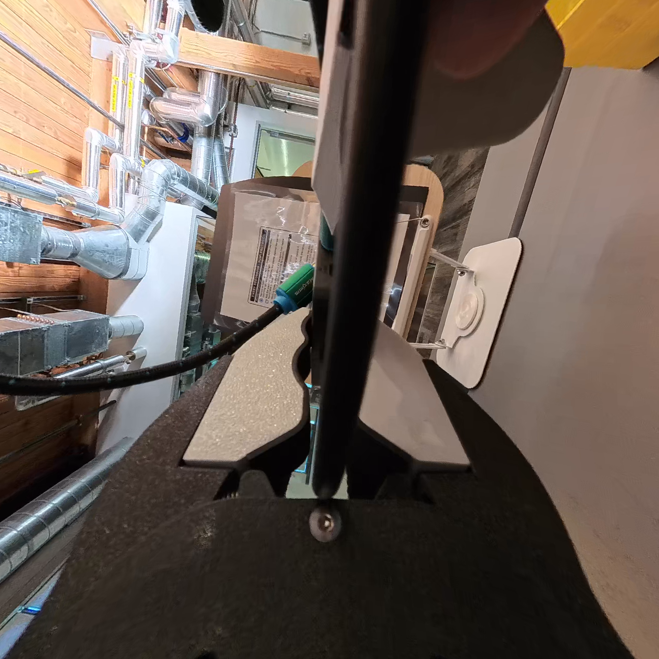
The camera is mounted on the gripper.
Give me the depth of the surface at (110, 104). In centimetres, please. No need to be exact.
Looking through the camera, the surface at (110, 104) is about 254 centimetres away.

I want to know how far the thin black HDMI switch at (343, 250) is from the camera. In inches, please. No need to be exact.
From where the picture was taken, the thin black HDMI switch at (343, 250) is about 2 inches away.

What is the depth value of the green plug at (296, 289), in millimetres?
The distance from the camera to the green plug at (296, 289) is 155 millimetres.

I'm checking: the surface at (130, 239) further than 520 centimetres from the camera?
no

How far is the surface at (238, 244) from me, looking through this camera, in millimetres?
In camera coordinates, the surface at (238, 244) has a depth of 462 millimetres.

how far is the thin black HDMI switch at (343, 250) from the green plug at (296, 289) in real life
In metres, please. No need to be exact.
A string stretched from the green plug at (296, 289) to the thin black HDMI switch at (343, 250) would measure 0.11 metres.

